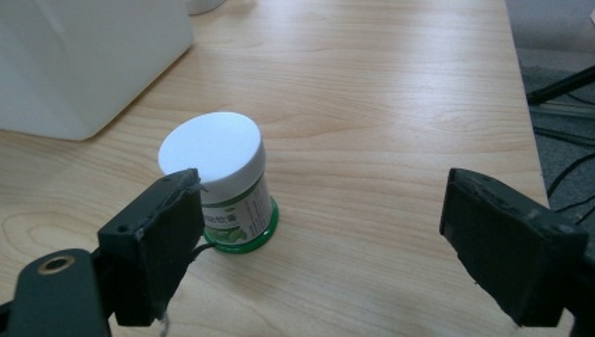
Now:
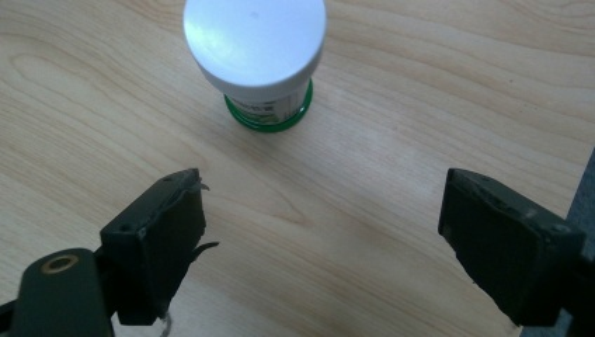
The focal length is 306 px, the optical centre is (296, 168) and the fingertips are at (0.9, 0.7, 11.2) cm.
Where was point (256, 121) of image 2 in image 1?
[227, 241]
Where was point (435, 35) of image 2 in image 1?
[373, 158]
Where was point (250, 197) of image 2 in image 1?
[224, 320]
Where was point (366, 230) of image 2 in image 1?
out of view
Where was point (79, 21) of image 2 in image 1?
[92, 195]
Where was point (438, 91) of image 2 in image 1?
[388, 196]
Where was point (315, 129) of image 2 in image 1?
[284, 244]
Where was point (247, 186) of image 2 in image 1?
[222, 308]
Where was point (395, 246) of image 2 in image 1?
out of view
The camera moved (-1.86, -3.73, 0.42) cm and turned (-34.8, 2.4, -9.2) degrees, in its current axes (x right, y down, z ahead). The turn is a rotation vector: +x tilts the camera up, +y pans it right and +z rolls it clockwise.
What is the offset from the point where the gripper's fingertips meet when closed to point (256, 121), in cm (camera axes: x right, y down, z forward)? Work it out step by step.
Match in image 1: (227, 241)
Lens distortion: small
Without the rotation = (227, 241) rotated by (34.8, -2.4, 9.2) degrees = (213, 34)
Parallax in y = 34 - 121 = -87 px
Pixels from centre = 34 - 168 = -134 px
Depth = (focal length * move down - pixels from centre * move ahead) / parallax = (306 * (-3.73) - (-134) * 0.42) / (-87) = (-1141.38 - (-56.28)) / (-87) = -1085.1 / (-87) = 12.5 cm
Right of the camera = (x - centre x) * depth / focal length = (256 - 296) * 12.5 / 306 = -1.6 cm
Down from the camera = (y - centre y) * depth / focal length = (121 - 168) * 12.5 / 306 = -1.9 cm
From the fingertips = (right, down, depth) - fingertips = (-1.6, -1.9, 12.5) - (0.9, 0.7, 11.2) = (-2.5, -2.6, 1.3) cm
If I closed now, would that point be between the fingertips? no
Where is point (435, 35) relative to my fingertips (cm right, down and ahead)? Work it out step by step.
Match in image 1: (373, 158)
Lens distortion: small
Without the rotation = (373, 158) rotated by (34.8, -2.4, 9.2) degrees = (393, -41)
Parallax in y = -41 - 35 = -76 px
Pixels from centre = -41 - 168 = -209 px
Depth = (focal length * move down - pixels from centre * move ahead) / parallax = (306 * (-3.73) - (-209) * 0.42) / (-76) = (-1141.38 - (-87.78)) / (-76) = -1053.6 / (-76) = 13.9 cm
Right of the camera = (x - centre x) * depth / focal length = (435 - 296) * 13.9 / 306 = 6.3 cm
Down from the camera = (y - centre y) * depth / focal length = (35 - 168) * 13.9 / 306 = -6.0 cm
From the fingertips = (right, down, depth) - fingertips = (6.3, -6.0, 13.9) - (0.9, 0.7, 11.2) = (5.4, -6.7, 2.7) cm
If I closed now, would that point be between the fingertips? no
